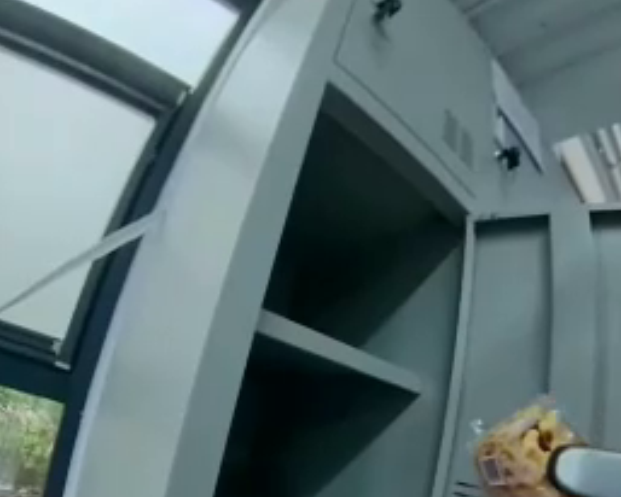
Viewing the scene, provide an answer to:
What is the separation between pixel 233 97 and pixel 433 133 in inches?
12.29

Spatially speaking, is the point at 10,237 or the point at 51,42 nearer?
the point at 10,237

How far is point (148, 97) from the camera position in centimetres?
102.7

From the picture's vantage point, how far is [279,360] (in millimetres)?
428

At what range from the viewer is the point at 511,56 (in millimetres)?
1717

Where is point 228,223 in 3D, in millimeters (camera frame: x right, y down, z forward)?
(-60, -20, 269)

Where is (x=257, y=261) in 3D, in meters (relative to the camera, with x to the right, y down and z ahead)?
(-0.035, 0.008, 0.243)

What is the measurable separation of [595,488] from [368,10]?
19.91 inches

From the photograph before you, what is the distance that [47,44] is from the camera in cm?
87.4

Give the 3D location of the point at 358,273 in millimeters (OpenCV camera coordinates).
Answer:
(80, 40, 602)

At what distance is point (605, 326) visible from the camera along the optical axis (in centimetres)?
30.9

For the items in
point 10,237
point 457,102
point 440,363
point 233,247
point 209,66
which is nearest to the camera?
point 233,247

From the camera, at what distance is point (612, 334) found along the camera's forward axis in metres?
0.302

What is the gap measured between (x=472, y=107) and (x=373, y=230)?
25.0cm

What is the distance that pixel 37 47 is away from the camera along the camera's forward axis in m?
0.862

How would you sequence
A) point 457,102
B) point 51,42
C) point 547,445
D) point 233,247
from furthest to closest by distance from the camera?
point 51,42
point 457,102
point 233,247
point 547,445

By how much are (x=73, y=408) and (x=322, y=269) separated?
61.5cm

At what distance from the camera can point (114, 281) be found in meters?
0.788

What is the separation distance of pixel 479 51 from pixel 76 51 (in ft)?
3.307

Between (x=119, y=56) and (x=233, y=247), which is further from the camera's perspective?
(x=119, y=56)

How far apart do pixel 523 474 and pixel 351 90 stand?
348 millimetres

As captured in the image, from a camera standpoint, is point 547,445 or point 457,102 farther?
point 457,102

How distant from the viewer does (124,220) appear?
86.6cm
